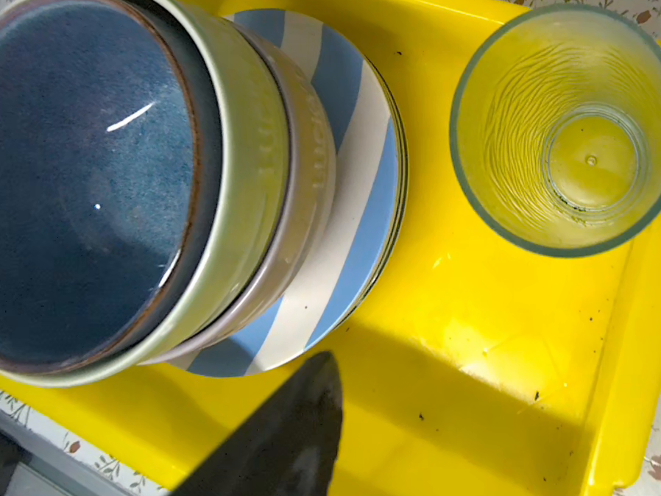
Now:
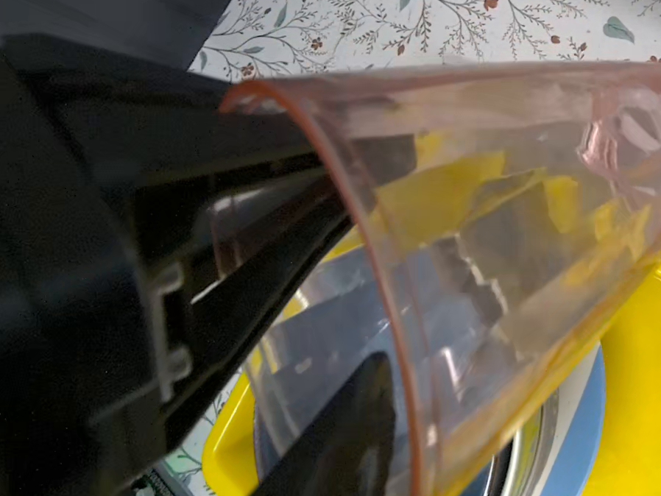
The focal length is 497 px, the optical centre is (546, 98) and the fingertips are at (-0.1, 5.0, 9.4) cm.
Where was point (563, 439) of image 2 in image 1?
[364, 201]
